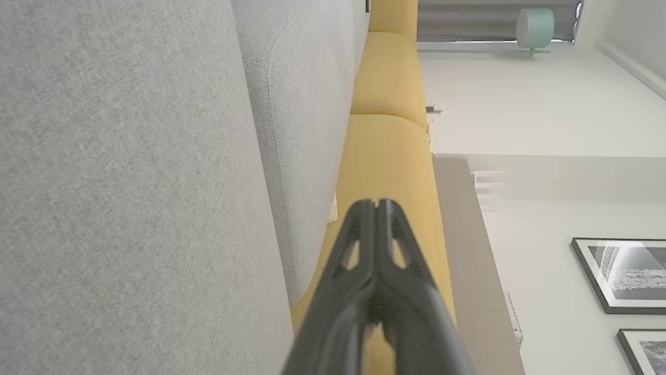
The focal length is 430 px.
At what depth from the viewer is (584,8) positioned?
3.378m

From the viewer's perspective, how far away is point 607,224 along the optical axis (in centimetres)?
196.8

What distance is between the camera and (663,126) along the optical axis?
2.236 m

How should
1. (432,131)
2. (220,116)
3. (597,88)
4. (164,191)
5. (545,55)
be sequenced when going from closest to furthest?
(164,191) → (220,116) → (432,131) → (597,88) → (545,55)

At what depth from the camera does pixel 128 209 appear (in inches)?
8.34

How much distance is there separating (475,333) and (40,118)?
4.193 ft

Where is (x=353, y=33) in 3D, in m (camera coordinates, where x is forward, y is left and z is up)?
(1.458, -0.071, 0.526)

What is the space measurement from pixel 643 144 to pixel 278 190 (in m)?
2.191

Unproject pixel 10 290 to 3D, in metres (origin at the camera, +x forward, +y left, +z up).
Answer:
(0.152, 0.108, -0.034)

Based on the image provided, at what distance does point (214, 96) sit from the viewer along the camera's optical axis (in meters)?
0.311

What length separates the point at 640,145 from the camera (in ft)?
6.774

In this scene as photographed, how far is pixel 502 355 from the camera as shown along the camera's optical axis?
1.180 meters

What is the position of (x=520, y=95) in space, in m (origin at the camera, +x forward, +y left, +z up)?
(2.655, -1.197, 0.591)

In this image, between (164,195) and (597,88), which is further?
(597,88)

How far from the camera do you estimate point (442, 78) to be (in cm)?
294.8

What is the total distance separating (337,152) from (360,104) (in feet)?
2.443

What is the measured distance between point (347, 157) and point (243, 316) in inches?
44.76

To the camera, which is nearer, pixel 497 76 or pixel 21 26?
pixel 21 26

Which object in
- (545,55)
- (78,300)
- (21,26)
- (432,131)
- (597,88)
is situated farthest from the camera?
(545,55)

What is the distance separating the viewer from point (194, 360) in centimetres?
27.9

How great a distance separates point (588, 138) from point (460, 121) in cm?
67.9

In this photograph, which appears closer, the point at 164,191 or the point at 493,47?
the point at 164,191

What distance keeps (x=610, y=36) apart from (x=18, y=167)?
13.981ft
